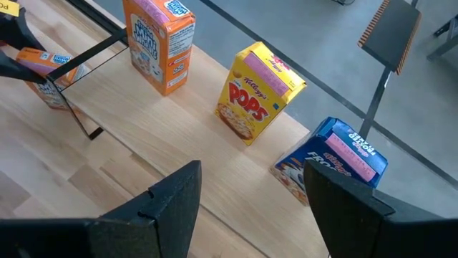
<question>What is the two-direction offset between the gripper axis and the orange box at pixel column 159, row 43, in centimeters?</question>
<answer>left by 9.2 cm and up by 5.5 cm</answer>
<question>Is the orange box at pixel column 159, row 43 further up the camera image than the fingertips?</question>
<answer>yes</answer>
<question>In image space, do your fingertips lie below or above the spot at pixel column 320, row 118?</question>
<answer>below</answer>
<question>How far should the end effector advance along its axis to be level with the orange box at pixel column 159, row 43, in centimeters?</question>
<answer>17.4 cm</answer>
